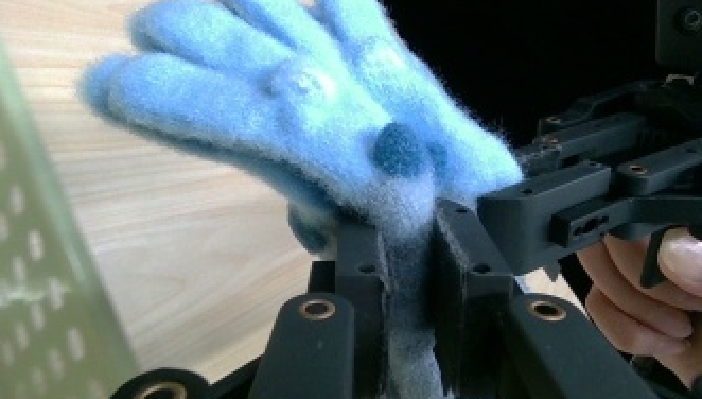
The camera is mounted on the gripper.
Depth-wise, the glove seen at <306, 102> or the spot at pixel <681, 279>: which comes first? The glove seen at <306, 102>.
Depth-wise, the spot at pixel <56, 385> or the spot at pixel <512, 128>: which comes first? The spot at pixel <56, 385>.
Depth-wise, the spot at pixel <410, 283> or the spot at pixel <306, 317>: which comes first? The spot at pixel <306, 317>.
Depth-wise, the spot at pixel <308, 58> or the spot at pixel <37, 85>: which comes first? The spot at pixel <308, 58>.
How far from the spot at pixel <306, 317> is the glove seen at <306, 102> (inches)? About 1.6 inches.
